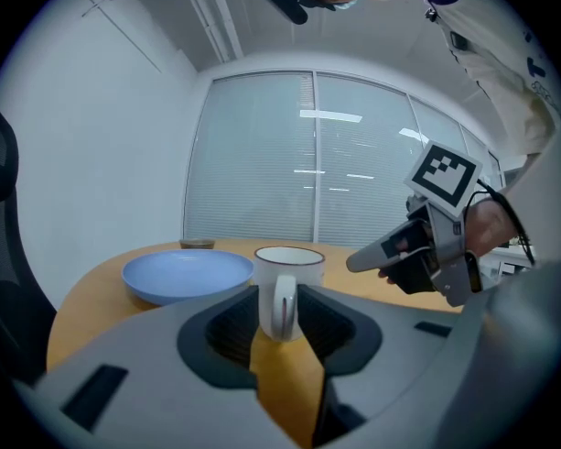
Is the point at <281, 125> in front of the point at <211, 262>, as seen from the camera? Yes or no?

No.

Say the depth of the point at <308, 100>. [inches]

That's 35.9 inches.

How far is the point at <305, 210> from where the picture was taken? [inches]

The depth is 37.4 inches.

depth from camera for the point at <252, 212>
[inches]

It's 38.4 inches away.

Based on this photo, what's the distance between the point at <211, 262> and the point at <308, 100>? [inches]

Approximately 53.3 inches.

